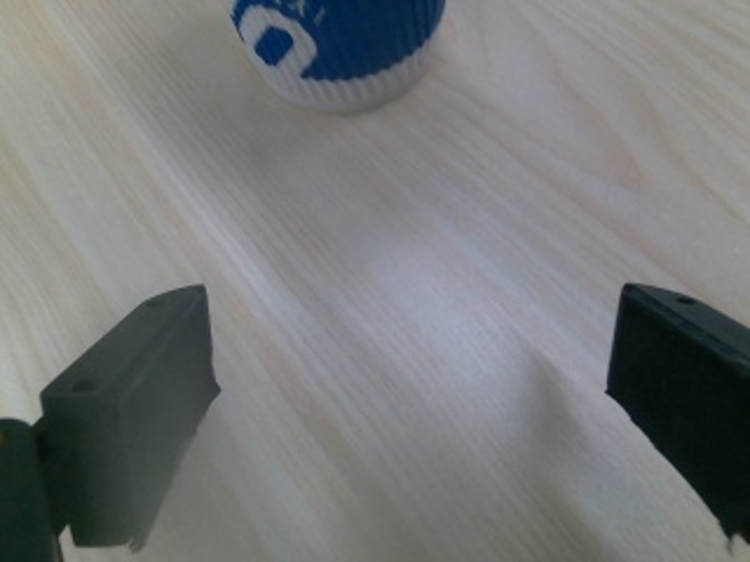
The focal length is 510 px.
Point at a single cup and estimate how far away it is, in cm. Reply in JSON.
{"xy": [338, 45], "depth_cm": 12.8}
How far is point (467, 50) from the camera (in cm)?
15.8
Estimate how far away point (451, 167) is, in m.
0.143
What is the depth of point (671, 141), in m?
0.143
